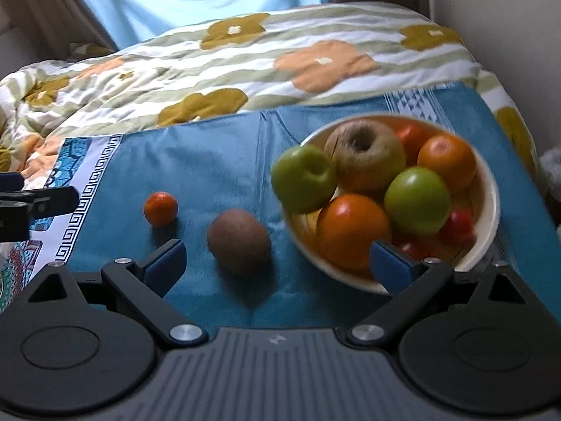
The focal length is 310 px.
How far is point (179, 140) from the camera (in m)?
0.410
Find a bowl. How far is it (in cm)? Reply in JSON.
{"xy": [479, 198], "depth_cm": 24.3}
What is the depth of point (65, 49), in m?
1.444
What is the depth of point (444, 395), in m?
0.035
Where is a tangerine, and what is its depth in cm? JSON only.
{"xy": [353, 221], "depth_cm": 21.1}
